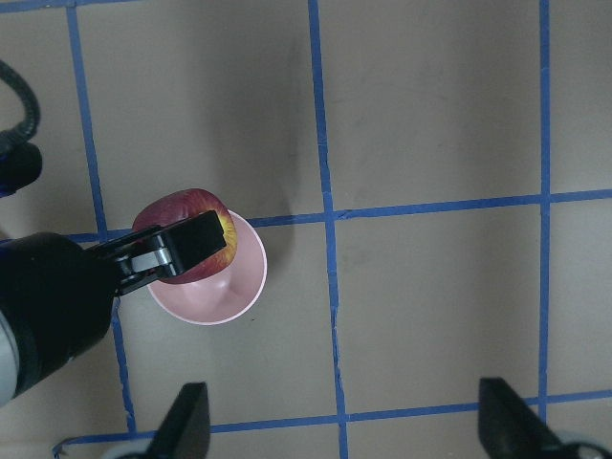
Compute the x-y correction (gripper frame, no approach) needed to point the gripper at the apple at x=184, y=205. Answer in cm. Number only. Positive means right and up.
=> (-10.5, 5.9)
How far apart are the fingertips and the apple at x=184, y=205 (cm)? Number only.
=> 21.0
